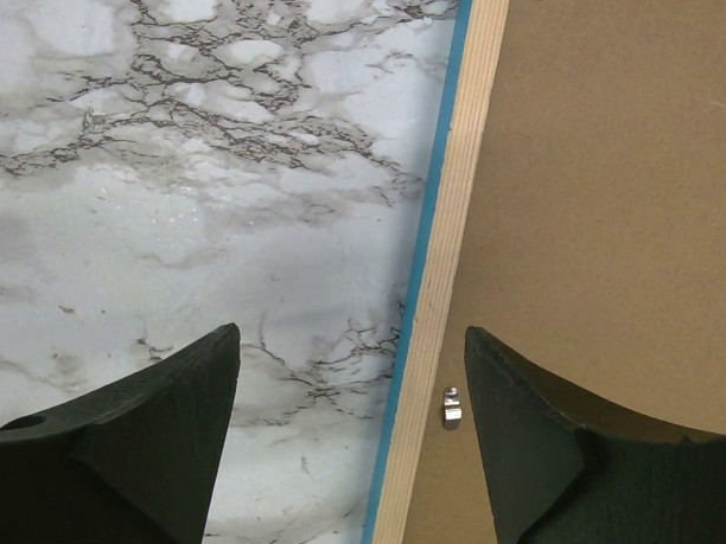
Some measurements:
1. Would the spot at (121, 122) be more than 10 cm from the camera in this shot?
yes
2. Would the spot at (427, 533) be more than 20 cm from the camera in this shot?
yes
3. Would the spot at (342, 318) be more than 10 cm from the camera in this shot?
yes
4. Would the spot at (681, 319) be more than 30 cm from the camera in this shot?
no
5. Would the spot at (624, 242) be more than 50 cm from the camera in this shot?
no
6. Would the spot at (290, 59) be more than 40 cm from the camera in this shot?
no
